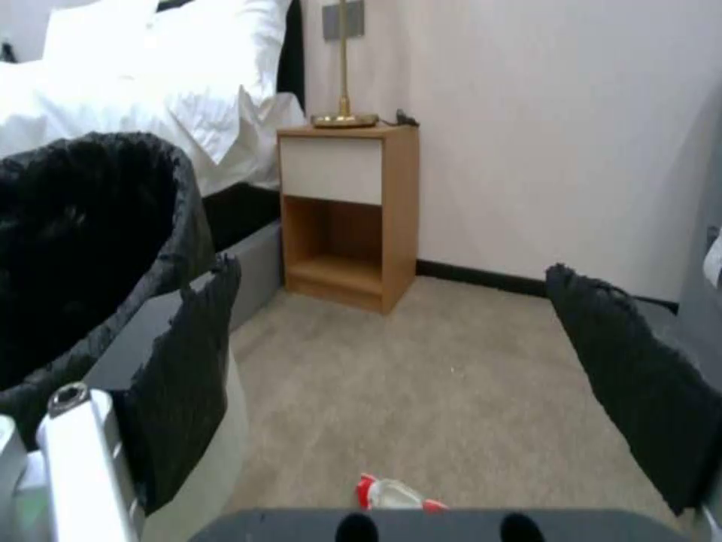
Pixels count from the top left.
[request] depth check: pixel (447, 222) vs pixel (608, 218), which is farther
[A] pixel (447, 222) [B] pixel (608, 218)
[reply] A
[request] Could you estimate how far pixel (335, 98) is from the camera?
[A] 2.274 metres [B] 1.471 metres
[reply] B
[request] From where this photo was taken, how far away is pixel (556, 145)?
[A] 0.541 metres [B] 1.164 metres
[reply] B
